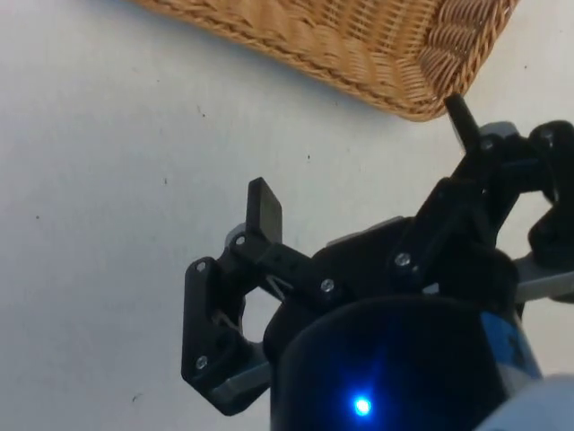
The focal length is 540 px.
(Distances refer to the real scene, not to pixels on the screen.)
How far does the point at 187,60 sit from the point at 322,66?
11.4 cm

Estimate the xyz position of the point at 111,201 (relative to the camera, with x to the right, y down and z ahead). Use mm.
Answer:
(-154, -20, 475)

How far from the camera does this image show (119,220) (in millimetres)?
484

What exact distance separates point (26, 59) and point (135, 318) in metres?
0.25

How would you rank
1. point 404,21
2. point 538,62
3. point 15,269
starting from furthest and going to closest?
1. point 15,269
2. point 538,62
3. point 404,21

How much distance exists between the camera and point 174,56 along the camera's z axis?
1.398 ft

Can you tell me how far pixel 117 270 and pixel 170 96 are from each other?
0.17 meters

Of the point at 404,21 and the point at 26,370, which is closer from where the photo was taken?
the point at 404,21

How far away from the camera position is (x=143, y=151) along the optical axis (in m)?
0.46

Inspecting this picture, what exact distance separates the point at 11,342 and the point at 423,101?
43.8 cm

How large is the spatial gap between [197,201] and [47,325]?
0.639 ft

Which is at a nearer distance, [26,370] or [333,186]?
[333,186]

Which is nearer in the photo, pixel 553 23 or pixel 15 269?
pixel 553 23

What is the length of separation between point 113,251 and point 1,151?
0.404ft

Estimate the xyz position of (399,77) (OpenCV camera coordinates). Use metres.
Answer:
(0.084, -0.112, 0.417)

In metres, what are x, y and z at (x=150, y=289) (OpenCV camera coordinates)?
(-0.132, 0.061, 0.519)

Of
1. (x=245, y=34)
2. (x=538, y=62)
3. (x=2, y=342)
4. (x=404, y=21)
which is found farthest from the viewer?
(x=2, y=342)

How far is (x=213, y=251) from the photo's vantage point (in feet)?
1.67

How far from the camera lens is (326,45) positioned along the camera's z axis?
0.40 meters

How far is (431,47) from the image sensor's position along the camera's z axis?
0.42 metres

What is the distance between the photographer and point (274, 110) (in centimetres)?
45.5

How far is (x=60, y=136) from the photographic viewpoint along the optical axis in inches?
17.52

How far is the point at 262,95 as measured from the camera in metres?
0.45
